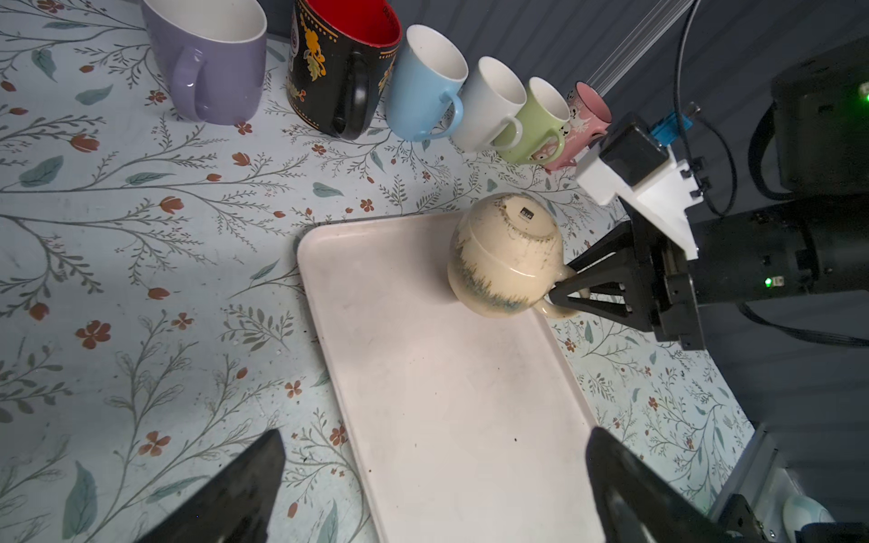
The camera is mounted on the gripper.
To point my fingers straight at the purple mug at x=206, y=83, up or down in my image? Up.
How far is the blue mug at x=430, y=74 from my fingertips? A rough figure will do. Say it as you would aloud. Thirty-five centimetres.
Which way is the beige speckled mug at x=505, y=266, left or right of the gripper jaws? Right.
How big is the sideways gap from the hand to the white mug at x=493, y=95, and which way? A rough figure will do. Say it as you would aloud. Right: eight centimetres.
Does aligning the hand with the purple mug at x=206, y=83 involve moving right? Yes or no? No.
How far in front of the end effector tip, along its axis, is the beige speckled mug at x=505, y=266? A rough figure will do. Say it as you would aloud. Sixteen centimetres.
